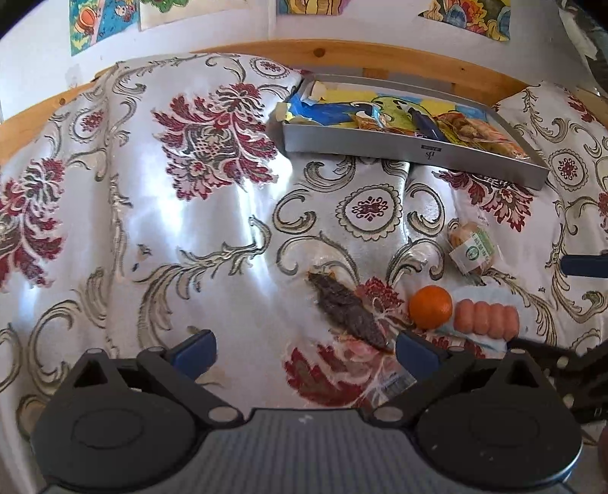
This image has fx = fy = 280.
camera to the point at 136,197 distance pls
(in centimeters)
Depth: 19.6 centimeters.
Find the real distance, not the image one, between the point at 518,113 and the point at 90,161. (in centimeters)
Straight line: 65.0 centimeters.
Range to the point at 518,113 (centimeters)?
Looks like 34.1 centimeters.
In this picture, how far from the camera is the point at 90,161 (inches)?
The camera is 9.0 inches from the point at 90,161.
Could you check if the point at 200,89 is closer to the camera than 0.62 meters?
Yes
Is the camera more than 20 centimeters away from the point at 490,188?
Yes
